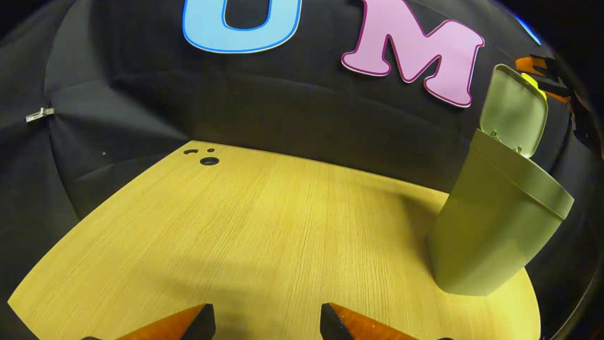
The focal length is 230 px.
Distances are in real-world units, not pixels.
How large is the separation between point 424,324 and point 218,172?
2.000 ft

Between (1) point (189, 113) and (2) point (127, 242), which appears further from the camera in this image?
(1) point (189, 113)

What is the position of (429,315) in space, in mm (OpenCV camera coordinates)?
(218, 246, 255)

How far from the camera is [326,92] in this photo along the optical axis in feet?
1.836

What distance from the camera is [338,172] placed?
70.6 cm

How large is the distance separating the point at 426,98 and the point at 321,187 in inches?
15.78

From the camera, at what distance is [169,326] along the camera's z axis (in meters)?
0.081

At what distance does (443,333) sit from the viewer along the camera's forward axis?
216 millimetres

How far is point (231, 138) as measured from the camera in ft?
2.271

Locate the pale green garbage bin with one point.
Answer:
(494, 230)

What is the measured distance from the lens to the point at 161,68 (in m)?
0.521

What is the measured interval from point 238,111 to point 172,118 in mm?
235

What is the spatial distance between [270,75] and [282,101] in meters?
0.088

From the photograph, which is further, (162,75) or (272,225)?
(162,75)

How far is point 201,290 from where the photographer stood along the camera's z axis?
0.254 metres

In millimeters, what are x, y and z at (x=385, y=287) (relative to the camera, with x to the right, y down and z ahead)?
(145, 208, 314)

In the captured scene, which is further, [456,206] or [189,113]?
[189,113]

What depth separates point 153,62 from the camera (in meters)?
0.505
